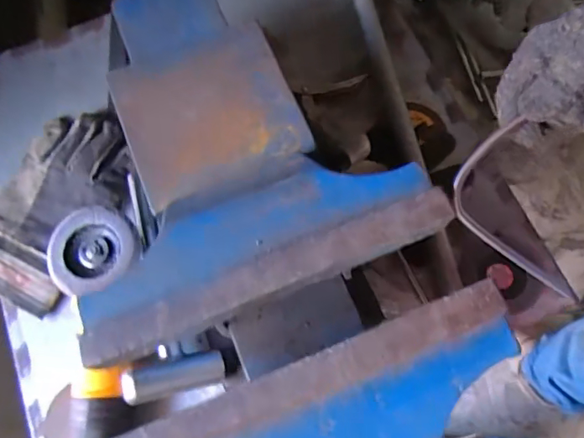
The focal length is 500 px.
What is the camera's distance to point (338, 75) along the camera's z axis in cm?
64.6

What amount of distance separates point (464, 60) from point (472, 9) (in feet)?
0.580

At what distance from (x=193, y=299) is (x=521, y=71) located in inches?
11.40

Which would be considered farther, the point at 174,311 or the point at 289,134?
the point at 289,134

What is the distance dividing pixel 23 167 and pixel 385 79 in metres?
0.467

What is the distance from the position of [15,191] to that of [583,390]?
91.7cm

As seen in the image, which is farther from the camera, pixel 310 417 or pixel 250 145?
pixel 250 145

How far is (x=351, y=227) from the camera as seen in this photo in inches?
12.88

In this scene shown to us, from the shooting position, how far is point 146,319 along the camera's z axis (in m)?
0.319

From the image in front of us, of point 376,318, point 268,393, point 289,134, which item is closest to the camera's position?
point 268,393

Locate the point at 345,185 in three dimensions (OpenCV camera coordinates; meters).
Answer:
(0.037, -0.024, 0.350)

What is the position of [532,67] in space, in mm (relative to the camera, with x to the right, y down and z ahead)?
(178, -112, 371)

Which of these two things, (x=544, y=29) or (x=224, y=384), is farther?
(x=224, y=384)

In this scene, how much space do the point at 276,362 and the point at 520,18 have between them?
1.266 m

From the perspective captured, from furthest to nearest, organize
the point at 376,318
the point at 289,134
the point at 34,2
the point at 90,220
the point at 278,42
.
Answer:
the point at 34,2 → the point at 278,42 → the point at 376,318 → the point at 90,220 → the point at 289,134

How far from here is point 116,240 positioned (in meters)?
0.505

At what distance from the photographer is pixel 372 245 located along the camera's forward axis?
1.063 feet

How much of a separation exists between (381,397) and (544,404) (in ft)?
2.822

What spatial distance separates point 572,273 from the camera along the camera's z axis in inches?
42.97

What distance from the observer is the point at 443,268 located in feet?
1.896

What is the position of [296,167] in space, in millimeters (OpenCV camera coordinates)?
(3, -38, 365)

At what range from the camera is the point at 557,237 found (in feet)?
3.678

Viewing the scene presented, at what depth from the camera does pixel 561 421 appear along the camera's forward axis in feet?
3.296
